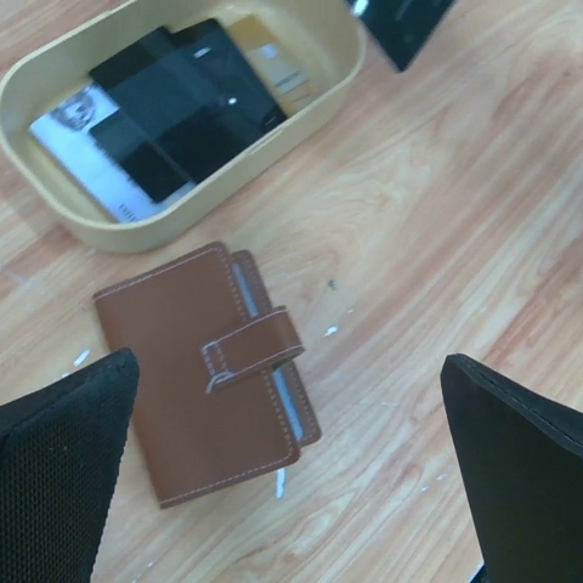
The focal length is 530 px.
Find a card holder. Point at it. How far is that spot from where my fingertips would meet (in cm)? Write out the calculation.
Where the fingertips would meet: at (289, 362), depth ≈ 14.9 cm
Card holder: at (224, 413), depth ≈ 22.7 cm
Ahead = object depth - fingertip depth = 22.7 - 14.9 = 7.8 cm
Right of the fingertips ≈ -2.9 cm
Down from the fingertips ≈ 3.2 cm
Straight-line distance = sqrt(ahead^2 + right^2 + down^2) = sqrt(7.8^2 + (-2.9)^2 + 3.2^2) = 8.9 cm
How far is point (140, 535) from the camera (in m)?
0.24
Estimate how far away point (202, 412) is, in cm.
22.9
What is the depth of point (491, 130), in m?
0.34
